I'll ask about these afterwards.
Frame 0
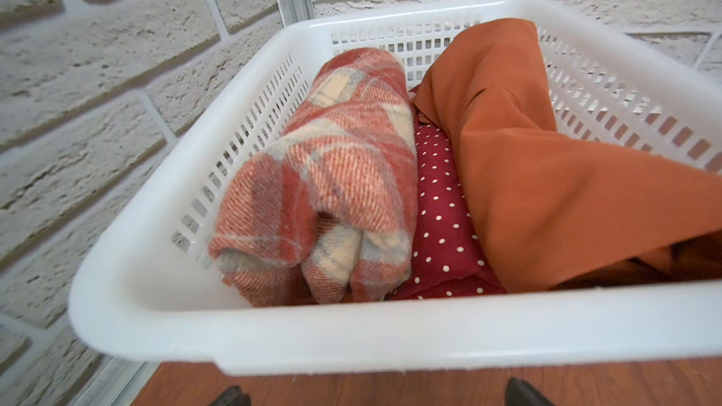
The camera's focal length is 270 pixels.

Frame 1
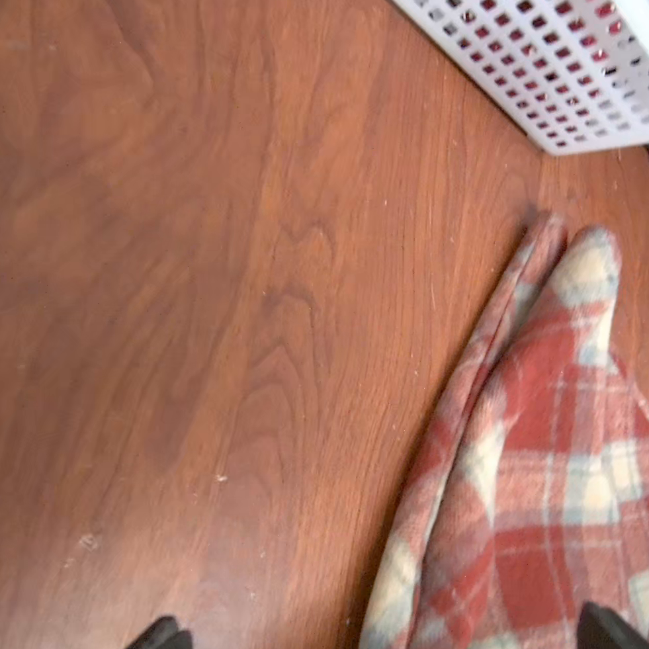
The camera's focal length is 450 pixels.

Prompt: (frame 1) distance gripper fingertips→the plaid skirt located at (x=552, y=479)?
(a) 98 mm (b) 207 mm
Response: (b)

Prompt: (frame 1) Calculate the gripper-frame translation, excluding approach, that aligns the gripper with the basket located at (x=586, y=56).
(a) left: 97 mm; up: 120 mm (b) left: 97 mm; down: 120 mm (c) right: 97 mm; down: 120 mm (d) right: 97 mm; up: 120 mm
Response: (d)

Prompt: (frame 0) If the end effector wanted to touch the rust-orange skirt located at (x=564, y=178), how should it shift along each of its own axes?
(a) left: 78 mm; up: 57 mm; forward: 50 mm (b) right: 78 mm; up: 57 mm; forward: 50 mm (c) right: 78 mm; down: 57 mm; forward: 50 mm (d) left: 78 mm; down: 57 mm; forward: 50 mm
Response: (b)

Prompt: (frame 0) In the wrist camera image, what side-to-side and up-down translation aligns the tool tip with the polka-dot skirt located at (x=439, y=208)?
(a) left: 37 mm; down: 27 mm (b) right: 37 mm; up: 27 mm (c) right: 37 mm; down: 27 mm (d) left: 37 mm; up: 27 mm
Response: (b)

